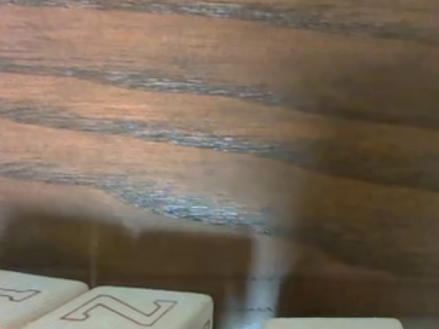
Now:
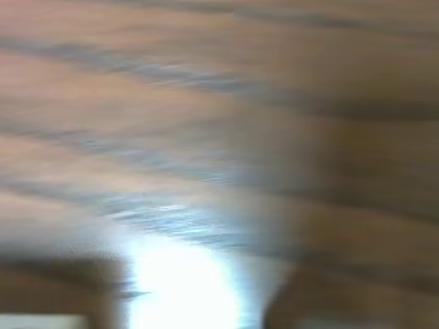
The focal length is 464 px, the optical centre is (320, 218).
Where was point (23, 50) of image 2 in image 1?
[226, 13]
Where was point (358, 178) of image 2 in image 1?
out of view
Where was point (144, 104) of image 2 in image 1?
[339, 56]
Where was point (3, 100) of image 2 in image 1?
[206, 60]
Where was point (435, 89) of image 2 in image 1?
out of view
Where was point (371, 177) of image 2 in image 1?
out of view
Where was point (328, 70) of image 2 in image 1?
out of view
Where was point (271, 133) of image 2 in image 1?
out of view
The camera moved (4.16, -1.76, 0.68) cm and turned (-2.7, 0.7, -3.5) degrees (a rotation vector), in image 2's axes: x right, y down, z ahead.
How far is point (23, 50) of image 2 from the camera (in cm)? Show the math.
In image 1: (226, 13)
Lens distortion: small
With the camera's turn undone = (226, 13) rotated by (2.7, -0.7, 3.5) degrees = (232, -20)
Disparity in x = 232 - 23 = 209 px
Pixels from centre = 232 - 320 = -88 px
Depth = (focal length * move right - pixels from centre * move ahead) / disparity = (464 * 4.16 - (-88) * 0.68) / 209 = (1930.24 - (-59.84)) / 209 = 1990.08 / 209 = 9.5 cm
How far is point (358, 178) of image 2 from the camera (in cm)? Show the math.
In image 1: out of view, so can't triangulate
Depth by eye ≈ 9.6 cm
